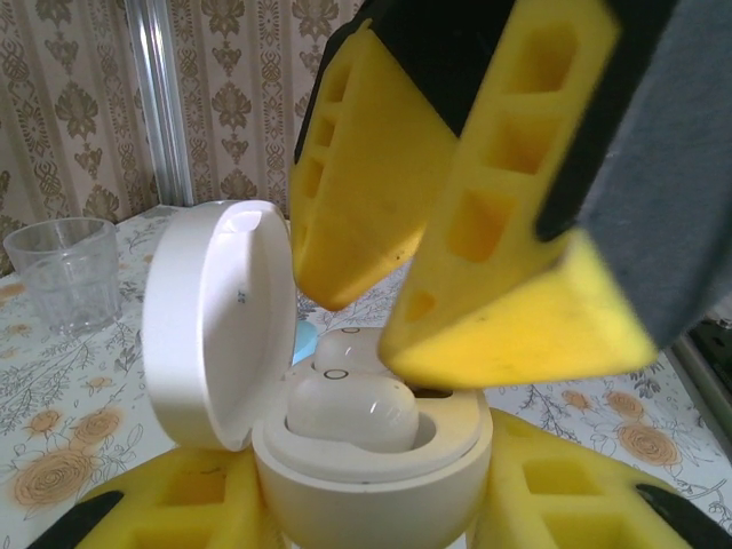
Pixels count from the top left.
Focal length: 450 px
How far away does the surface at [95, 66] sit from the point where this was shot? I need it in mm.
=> 605
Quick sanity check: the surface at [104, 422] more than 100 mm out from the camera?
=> Yes
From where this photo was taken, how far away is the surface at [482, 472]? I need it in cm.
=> 6.4
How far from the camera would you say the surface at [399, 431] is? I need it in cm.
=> 6.4
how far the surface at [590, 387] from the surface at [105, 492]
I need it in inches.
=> 15.3
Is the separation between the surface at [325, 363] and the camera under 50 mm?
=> No
